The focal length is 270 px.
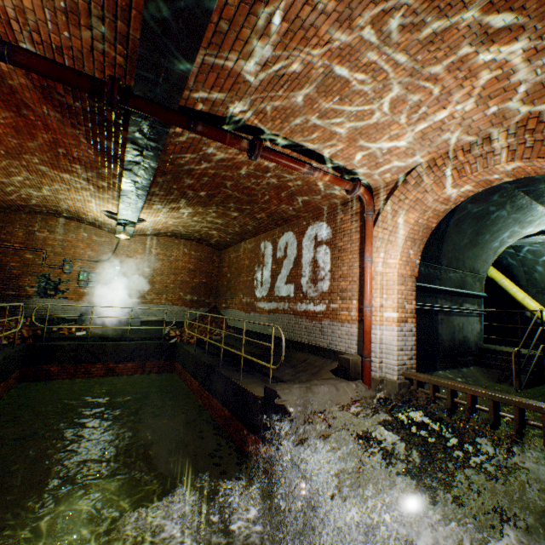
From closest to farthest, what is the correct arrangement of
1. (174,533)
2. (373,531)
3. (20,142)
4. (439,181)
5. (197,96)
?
(373,531) < (197,96) < (439,181) < (20,142) < (174,533)

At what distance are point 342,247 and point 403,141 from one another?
2700 mm

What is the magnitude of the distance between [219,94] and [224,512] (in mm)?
7845

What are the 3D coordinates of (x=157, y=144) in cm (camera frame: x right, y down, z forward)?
(-197, -221, 469)

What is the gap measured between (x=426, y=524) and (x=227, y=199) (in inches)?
308

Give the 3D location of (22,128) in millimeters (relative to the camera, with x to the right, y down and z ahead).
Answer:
(-4808, -2777, 5242)

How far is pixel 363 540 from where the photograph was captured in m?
3.13

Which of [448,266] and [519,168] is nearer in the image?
[519,168]

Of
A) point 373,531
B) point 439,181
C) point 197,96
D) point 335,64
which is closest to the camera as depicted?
point 373,531

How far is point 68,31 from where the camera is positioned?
3.09 metres

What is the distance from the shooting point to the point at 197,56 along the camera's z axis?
9.76 feet

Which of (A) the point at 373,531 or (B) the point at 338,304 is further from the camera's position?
(B) the point at 338,304

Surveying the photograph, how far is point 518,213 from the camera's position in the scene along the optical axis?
7.27m

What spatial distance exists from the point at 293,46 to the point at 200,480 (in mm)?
9303

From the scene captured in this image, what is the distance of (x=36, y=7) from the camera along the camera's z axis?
2.91 meters

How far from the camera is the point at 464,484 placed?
10.3 feet

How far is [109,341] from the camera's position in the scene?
33.2 ft

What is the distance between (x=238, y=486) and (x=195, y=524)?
325 centimetres

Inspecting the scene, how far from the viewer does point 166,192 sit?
736cm

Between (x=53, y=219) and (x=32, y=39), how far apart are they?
32.6 feet

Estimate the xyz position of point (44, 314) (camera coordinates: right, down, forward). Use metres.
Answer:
(-9.02, 1.67, 10.79)

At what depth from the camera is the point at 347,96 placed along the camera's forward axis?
4020mm

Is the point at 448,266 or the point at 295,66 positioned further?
the point at 448,266
